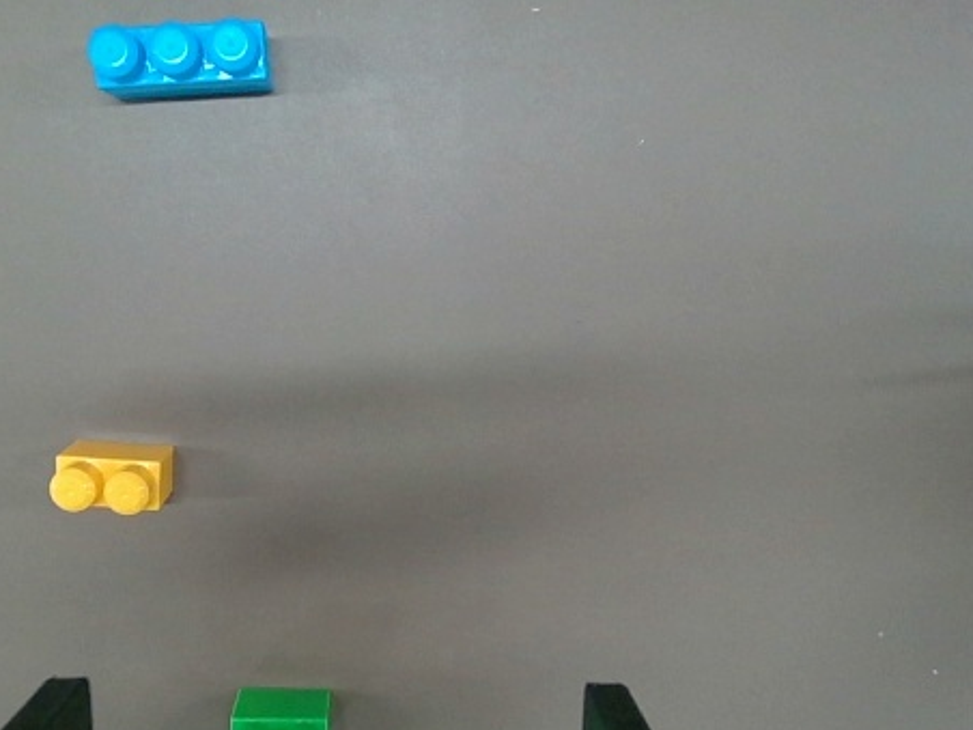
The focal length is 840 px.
Input: To blur out the green brick at 274,722 for privacy, which half of the image can stay sharp, right or left?
Output: right
Input: Suppose the block at 175,59 moved straight down the image without any sideways drift. Would it end up in the right half of the frame?
Output: no
Input: Tapping the block at 175,59 on its left edge sends it which way, away from the centre or toward the centre of the image?
Output: toward the centre
Input: Which side edge of the frame is the green brick at 274,722 farthest from: right or left?
Output: right
